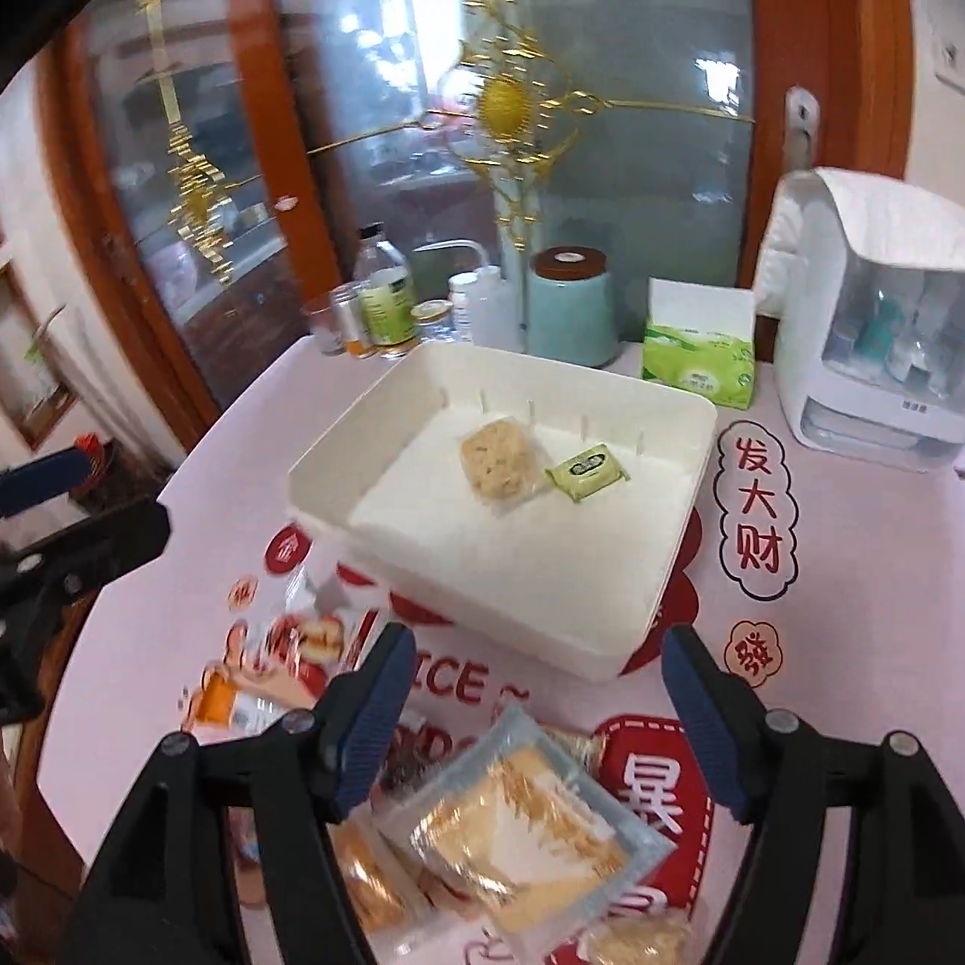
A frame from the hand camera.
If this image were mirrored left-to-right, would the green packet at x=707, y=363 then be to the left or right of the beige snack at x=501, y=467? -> Left.
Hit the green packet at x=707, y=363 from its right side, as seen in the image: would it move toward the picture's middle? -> Yes.
